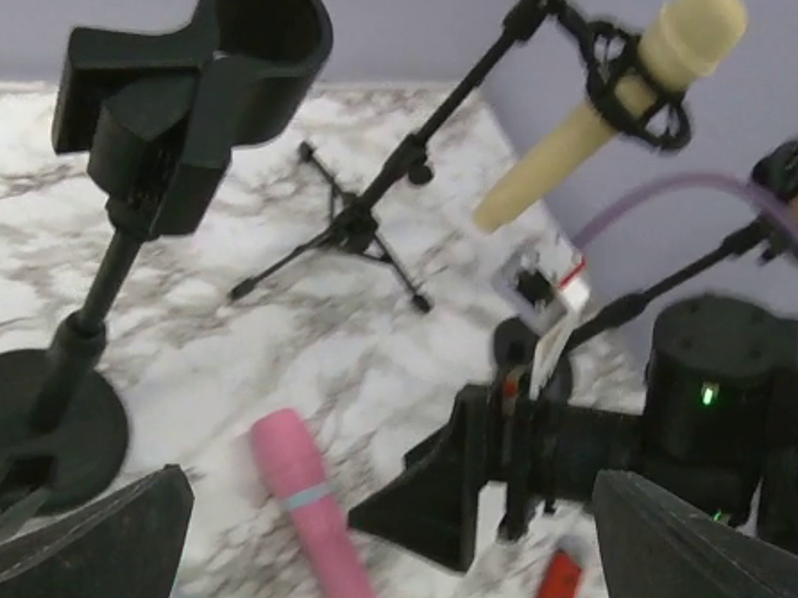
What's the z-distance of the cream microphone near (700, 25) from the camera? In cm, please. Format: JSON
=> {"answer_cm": 40.6}
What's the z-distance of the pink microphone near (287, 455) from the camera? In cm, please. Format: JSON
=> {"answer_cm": 49.7}
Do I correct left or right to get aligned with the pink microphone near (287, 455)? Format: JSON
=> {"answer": "left"}
